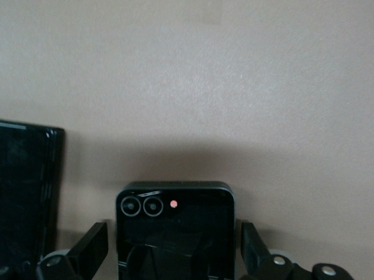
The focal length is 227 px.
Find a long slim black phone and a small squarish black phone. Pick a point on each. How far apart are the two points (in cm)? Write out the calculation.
Long slim black phone: at (26, 193), depth ≈ 13.9 cm
Small squarish black phone: at (175, 230), depth ≈ 13.2 cm
Gap in the image plane ≈ 9.5 cm
Depth gap = 13.9 - 13.2 = 0.7 cm
Total distance = √(gap in the image plane² + depth gap²) = √(9.5² + 0.7²) = 9.5 cm
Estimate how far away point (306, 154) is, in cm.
14.3
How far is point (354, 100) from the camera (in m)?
0.14
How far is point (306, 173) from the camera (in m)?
0.14
